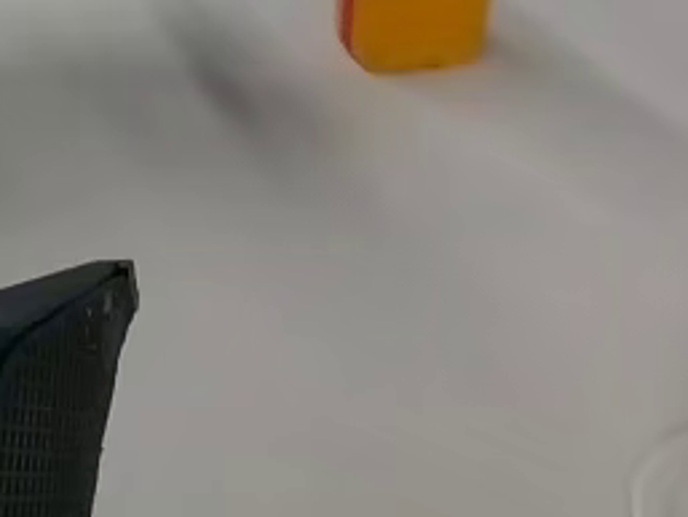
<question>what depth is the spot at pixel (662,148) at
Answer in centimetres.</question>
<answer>39.6 centimetres</answer>
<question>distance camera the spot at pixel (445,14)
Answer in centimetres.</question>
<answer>41.2 centimetres</answer>
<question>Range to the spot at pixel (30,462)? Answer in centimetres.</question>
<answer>7.6 centimetres</answer>
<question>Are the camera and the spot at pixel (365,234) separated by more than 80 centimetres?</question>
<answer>no</answer>
